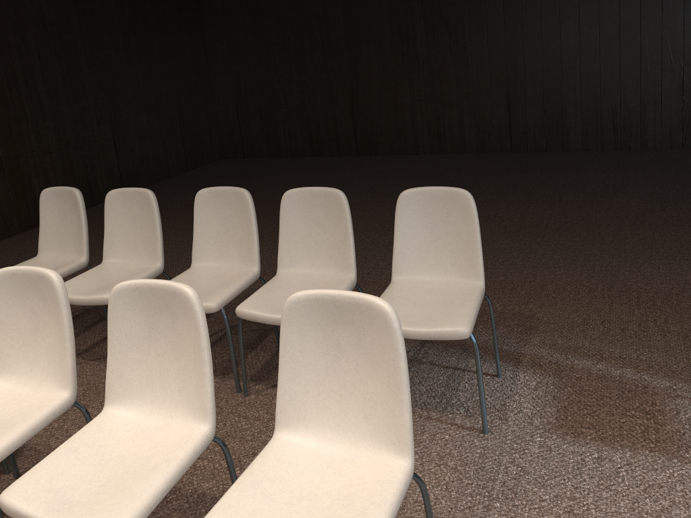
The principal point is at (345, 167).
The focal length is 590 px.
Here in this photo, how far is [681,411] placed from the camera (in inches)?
93.7

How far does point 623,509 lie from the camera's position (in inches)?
76.3

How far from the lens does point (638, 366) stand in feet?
8.90

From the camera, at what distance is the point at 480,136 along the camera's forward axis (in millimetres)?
7699

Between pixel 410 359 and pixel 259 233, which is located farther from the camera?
pixel 259 233

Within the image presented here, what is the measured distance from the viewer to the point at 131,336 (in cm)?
197

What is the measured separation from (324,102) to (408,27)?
1610 mm

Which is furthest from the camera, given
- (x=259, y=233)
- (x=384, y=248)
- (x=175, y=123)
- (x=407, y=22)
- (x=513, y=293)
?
(x=175, y=123)

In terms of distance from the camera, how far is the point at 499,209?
5277mm

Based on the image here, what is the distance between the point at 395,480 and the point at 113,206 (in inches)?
99.0

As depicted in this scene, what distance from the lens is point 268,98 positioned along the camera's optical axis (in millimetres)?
8826

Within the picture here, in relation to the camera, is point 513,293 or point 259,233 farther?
point 259,233

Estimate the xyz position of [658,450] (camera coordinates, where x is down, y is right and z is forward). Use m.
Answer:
(1.04, 1.16, 2.18)

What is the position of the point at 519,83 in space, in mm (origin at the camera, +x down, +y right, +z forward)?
(-1041, 2168, 7351)

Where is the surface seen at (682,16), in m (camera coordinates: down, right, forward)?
(-1.66, 3.71, 6.51)

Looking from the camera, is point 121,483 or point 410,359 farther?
point 410,359

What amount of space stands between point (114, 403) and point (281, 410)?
0.62 meters

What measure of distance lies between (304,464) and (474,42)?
6.53 metres

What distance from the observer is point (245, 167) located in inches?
334

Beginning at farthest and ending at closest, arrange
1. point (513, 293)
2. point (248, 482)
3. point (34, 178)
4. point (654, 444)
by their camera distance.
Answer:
1. point (34, 178)
2. point (513, 293)
3. point (654, 444)
4. point (248, 482)

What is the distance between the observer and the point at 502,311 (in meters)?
3.38

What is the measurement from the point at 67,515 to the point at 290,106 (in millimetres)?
7394

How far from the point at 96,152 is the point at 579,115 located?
5.85 meters
